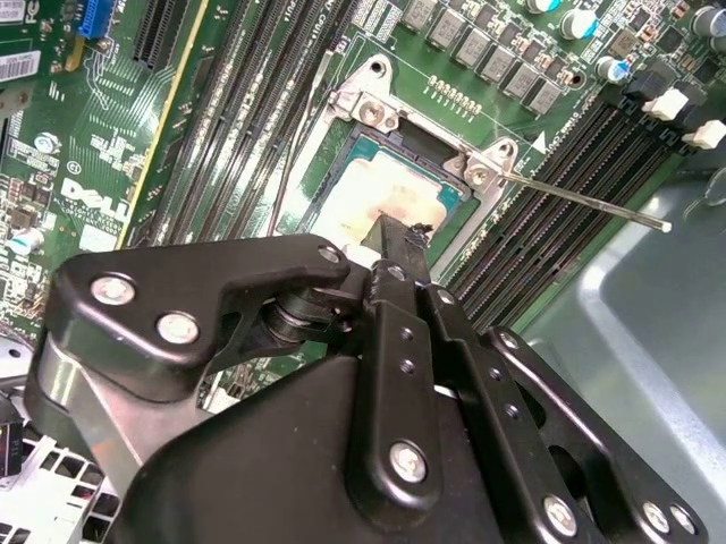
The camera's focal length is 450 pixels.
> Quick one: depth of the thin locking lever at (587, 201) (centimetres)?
12.5
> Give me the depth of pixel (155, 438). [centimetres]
6.1
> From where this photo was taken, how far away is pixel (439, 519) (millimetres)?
63
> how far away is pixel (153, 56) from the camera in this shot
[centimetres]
14.1
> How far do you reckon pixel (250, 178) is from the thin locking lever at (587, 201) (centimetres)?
11.6
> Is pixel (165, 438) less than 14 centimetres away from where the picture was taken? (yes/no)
yes
